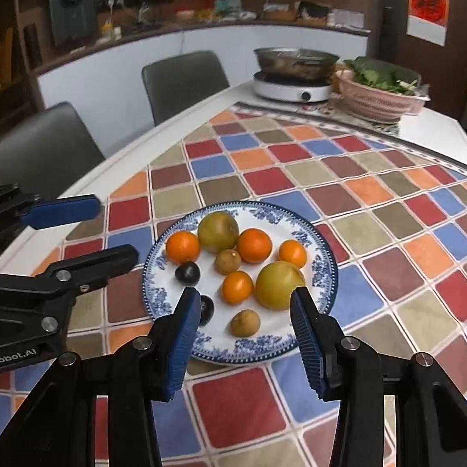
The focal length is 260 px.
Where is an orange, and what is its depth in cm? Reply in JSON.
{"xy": [254, 244], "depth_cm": 28.4}
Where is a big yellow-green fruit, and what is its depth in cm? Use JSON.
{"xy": [277, 279], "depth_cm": 23.7}
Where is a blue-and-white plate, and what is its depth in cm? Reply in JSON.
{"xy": [275, 338], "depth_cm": 22.7}
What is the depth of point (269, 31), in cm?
152.4
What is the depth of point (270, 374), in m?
0.211
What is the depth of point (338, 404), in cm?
18.3
